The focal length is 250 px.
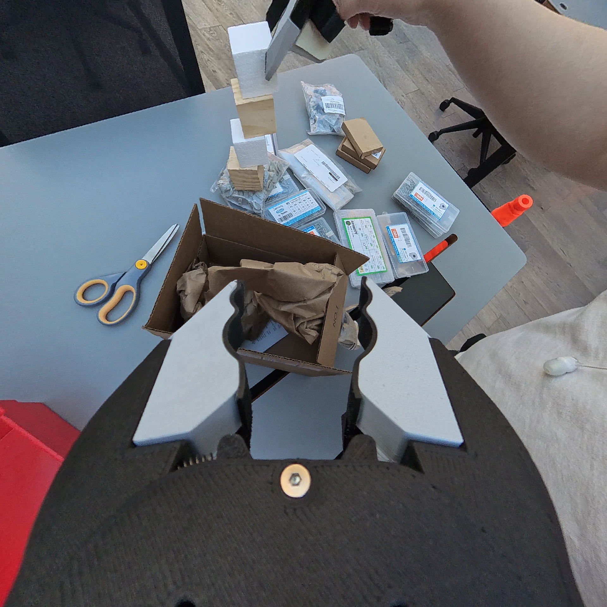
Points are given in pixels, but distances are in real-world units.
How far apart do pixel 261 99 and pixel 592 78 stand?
1.108ft

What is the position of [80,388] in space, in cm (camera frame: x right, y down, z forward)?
(-32.4, 12.3, 37.0)

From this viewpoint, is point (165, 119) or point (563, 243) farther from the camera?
point (563, 243)

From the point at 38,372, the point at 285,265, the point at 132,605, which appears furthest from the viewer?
the point at 38,372

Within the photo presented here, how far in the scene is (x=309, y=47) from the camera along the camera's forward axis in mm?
278

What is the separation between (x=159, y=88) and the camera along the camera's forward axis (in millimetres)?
595

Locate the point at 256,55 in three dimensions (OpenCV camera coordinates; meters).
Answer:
(-0.055, -0.290, 0.298)

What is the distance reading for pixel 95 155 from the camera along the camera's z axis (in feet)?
1.531

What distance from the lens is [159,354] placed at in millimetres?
85

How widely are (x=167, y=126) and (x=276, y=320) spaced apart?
500mm

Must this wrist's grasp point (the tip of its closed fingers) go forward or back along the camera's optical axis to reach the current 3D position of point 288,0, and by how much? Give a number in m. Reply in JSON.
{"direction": "forward", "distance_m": 0.145}

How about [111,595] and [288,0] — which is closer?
[111,595]

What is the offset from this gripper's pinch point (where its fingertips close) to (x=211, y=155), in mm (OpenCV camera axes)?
(-190, -291, 372)

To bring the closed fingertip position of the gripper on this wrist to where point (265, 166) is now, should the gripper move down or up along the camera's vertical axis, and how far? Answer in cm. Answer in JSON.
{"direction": "up", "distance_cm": 25.6}

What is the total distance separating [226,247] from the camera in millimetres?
398

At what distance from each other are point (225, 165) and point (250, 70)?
0.653ft

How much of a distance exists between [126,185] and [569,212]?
2979mm

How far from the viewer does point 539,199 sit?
200.4cm

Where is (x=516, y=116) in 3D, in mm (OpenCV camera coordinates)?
(219, -193, 262)

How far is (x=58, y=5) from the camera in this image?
43.4cm

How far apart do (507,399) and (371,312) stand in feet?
0.719

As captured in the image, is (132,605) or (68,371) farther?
(68,371)

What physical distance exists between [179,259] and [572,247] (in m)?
2.770

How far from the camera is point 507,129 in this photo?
0.279 metres

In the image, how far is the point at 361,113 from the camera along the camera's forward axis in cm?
66.8

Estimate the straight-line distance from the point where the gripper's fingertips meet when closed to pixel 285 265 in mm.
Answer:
104

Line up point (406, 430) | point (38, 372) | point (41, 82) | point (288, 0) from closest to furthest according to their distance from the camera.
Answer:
1. point (406, 430)
2. point (288, 0)
3. point (38, 372)
4. point (41, 82)
